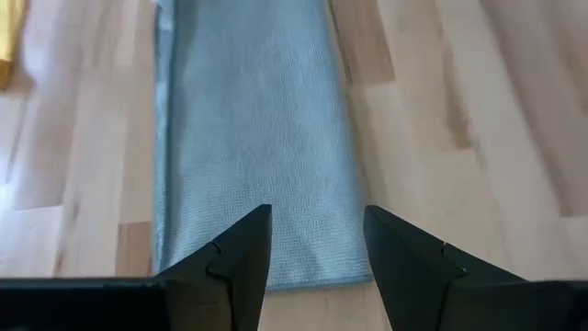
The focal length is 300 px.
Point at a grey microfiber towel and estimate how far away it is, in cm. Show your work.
Position in the image: (254, 148)
Edges: (156, 144), (351, 144)
Size in the image = 351 - 156 = 195 px
True size: about 15.0 cm
Distance from the camera = focal length * true size / size in the image = 300 * 15.0 / 195 = 23.1 cm
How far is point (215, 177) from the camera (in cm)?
22.0
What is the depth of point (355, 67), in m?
0.245
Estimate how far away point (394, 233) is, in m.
0.081
